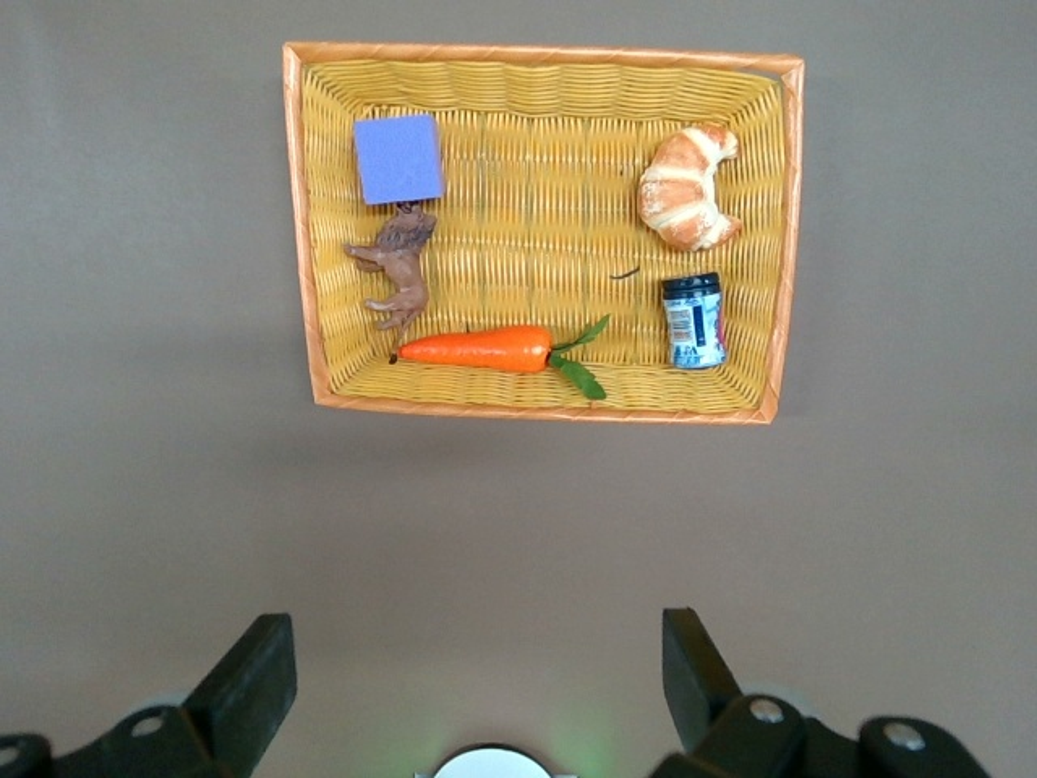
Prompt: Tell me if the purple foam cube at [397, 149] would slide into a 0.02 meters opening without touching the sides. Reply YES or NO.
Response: NO

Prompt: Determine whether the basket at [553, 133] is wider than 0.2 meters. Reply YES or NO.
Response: YES

